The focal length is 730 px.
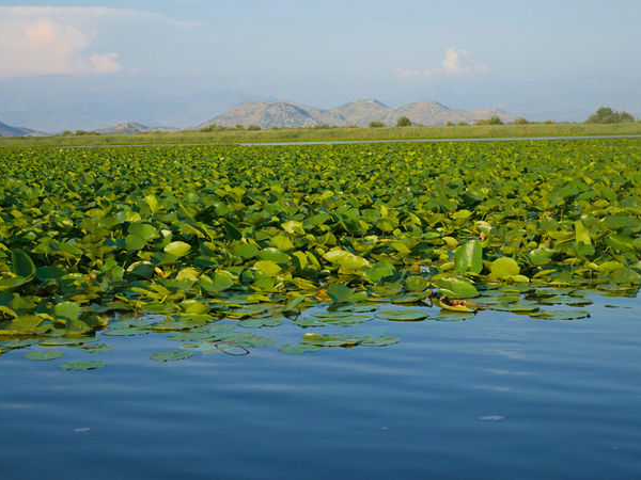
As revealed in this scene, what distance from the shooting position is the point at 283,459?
2.97 meters

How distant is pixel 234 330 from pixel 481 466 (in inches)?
99.0

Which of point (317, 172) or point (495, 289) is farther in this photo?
point (317, 172)

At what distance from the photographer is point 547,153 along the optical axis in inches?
1012

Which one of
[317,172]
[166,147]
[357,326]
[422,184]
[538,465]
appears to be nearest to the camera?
[538,465]

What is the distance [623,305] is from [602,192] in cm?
616

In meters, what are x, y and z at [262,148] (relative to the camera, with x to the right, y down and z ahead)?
(-2.93, -4.61, 37.12)

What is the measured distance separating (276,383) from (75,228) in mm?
4807

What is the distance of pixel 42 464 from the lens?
3.03 metres

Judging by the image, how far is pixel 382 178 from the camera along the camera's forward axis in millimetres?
15844

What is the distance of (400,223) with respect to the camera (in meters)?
8.47

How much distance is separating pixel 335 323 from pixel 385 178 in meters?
11.0

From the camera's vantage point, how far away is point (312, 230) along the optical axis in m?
8.01

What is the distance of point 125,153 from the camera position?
113 feet

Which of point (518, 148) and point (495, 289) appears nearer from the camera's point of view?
point (495, 289)

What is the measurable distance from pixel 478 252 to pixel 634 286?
1436 mm

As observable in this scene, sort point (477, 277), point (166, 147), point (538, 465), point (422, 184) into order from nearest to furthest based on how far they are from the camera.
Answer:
point (538, 465), point (477, 277), point (422, 184), point (166, 147)

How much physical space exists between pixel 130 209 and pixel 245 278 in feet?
12.7

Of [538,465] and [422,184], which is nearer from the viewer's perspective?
[538,465]

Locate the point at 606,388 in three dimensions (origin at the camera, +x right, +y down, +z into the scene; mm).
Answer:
(1476, 770, 3714)

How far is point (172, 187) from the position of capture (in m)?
14.8

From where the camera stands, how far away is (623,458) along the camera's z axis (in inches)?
113

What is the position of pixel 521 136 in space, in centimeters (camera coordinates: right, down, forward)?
(1770, -916, 6355)
